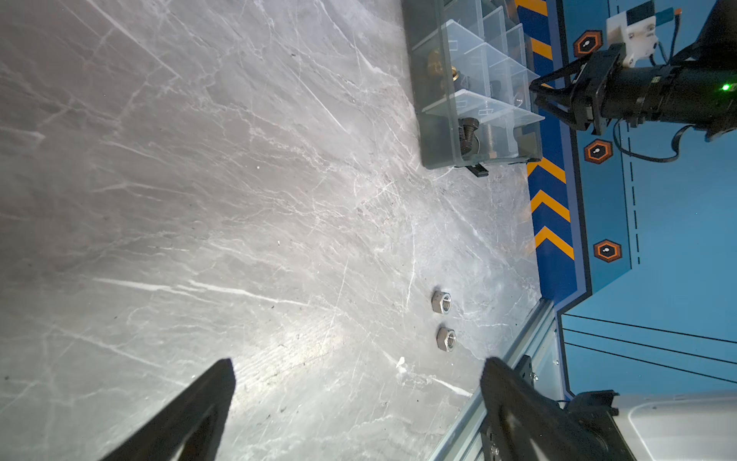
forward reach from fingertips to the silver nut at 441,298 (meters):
0.177
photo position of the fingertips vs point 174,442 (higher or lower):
higher
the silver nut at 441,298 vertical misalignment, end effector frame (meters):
0.124 down
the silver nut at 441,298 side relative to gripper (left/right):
right
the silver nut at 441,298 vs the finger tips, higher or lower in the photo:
higher
